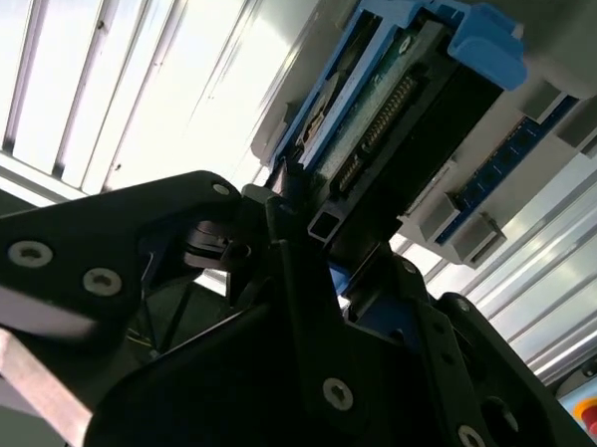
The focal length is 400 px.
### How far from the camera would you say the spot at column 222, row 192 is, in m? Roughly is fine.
roughly 0.11m

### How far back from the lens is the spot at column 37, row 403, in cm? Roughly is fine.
roughly 6cm

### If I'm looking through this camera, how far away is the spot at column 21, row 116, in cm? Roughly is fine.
roughly 30cm

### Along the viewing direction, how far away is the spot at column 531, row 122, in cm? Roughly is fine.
roughly 26cm

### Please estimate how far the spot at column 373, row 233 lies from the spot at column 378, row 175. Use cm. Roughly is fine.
roughly 2cm

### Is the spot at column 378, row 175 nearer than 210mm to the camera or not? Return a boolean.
true

